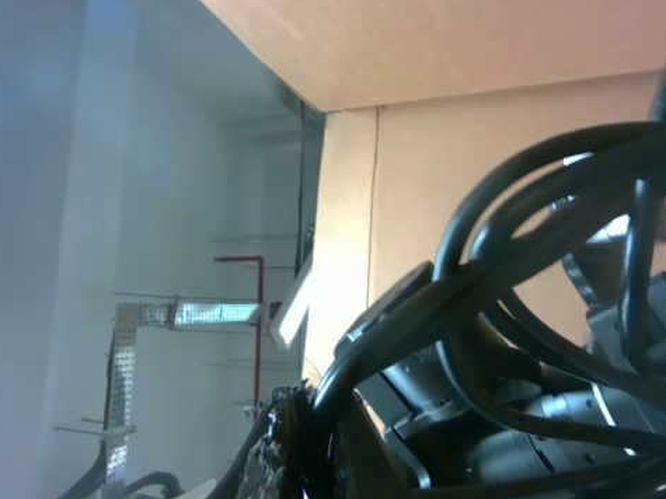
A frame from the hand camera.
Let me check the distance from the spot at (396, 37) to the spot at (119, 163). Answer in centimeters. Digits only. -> 232.4
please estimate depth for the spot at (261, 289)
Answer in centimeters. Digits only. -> 430.5
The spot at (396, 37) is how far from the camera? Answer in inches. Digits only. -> 27.6
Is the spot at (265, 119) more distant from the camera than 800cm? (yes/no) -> no
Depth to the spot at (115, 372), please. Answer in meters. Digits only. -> 2.661
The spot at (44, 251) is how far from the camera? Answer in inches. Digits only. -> 90.0
